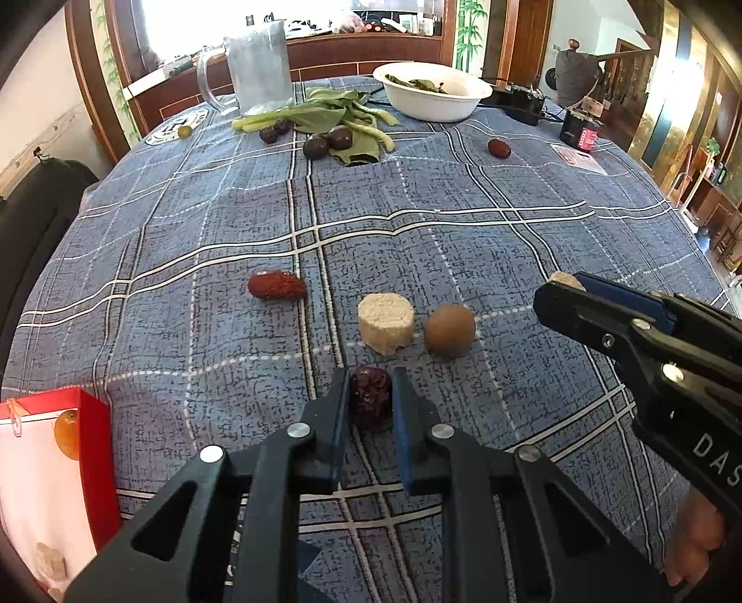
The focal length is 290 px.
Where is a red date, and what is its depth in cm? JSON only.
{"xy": [277, 285], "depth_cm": 14.5}
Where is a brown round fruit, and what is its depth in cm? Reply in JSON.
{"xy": [450, 330], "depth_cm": 12.3}
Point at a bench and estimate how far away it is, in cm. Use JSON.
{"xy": [463, 194], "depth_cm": 20.2}
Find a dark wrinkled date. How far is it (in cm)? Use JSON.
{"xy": [370, 397], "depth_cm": 10.9}
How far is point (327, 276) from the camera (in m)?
0.158
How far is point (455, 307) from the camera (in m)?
0.128
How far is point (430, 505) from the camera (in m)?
0.095
